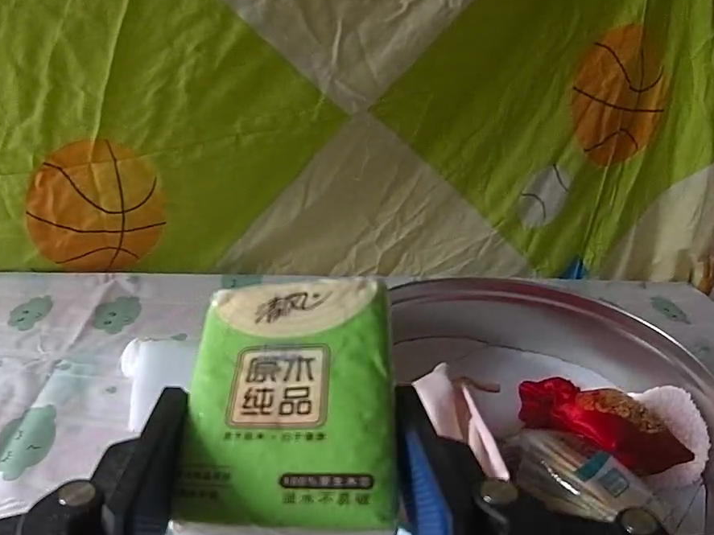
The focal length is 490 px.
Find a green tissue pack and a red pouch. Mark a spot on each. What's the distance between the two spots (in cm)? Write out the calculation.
Green tissue pack: at (290, 430), depth ≈ 10.1 cm
Red pouch: at (608, 419), depth ≈ 20.0 cm
Difference across the image ≈ 16.4 cm
Depth difference = 20.0 − 10.1 = 9.9 cm
Distance = √(difference across the image² + depth difference²) = √(16.4² + 9.9²) = 19.2 cm
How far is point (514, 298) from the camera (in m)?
0.356
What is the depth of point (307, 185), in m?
0.463
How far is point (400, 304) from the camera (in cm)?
34.2
